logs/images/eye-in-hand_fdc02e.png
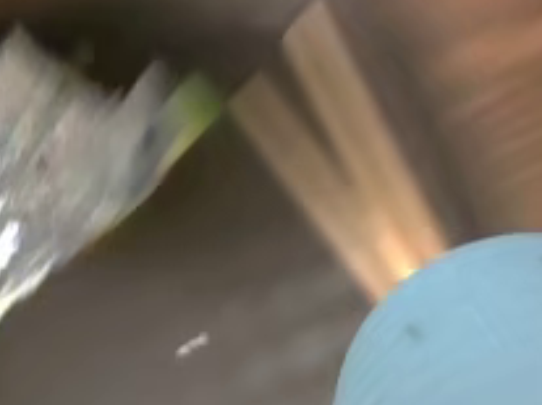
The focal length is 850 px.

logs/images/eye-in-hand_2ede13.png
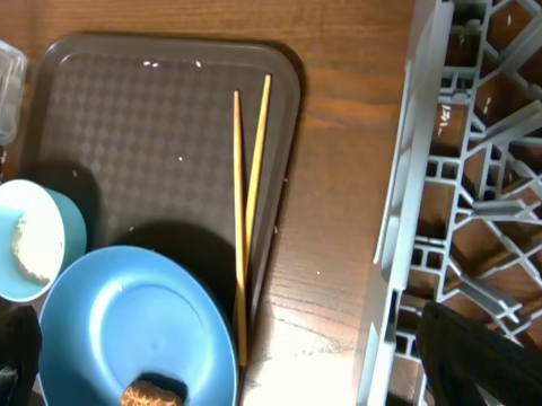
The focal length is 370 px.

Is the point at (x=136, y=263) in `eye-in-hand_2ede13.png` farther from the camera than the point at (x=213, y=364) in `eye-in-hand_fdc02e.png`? yep
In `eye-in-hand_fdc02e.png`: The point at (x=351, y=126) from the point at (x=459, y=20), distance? 64 mm
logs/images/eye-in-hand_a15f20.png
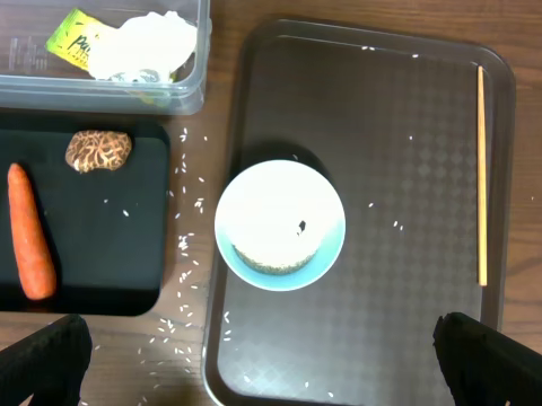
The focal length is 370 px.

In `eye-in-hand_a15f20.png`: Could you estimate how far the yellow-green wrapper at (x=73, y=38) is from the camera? 369 mm
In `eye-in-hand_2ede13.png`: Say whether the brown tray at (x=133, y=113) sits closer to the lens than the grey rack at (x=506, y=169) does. nope
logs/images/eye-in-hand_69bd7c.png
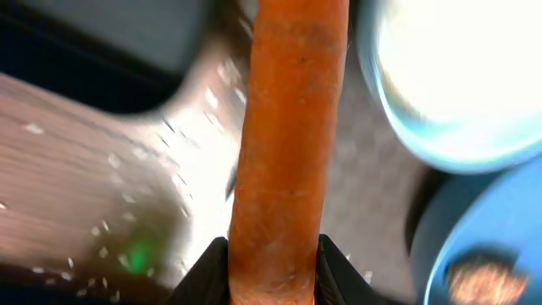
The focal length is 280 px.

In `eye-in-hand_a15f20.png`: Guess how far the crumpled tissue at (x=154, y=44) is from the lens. 364 mm
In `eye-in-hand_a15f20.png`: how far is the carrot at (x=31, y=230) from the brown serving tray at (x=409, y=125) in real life 400 mm
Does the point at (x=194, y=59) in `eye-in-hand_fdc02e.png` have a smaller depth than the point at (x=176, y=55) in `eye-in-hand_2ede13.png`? yep
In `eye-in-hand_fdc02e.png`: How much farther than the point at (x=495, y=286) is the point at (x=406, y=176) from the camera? 179 mm
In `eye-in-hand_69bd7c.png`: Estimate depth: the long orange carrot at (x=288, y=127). 70 mm
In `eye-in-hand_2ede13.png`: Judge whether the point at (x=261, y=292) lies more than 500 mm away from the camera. nope
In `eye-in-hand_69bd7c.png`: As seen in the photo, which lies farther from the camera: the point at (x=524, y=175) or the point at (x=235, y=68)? the point at (x=524, y=175)
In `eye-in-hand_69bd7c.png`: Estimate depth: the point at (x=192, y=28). 136 mm
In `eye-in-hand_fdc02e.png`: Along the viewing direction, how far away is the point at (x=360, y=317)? 268 mm
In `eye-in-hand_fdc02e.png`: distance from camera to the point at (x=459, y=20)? 308 mm
